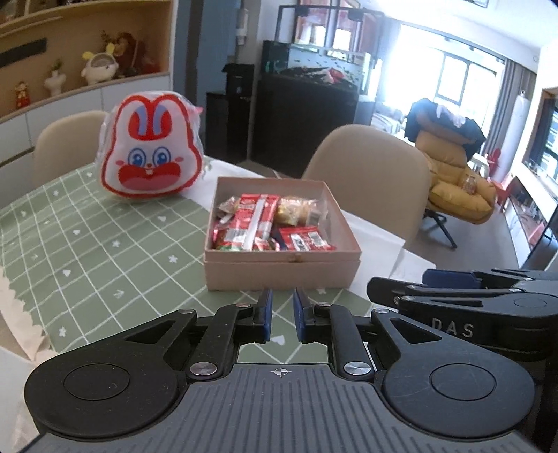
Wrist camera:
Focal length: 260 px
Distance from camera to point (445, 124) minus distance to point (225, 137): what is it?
-0.6 m
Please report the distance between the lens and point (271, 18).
1.8 m
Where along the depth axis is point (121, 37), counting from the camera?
1.0 m
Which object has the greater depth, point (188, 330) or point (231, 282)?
Point (231, 282)
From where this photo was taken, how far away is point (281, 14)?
1.9 m
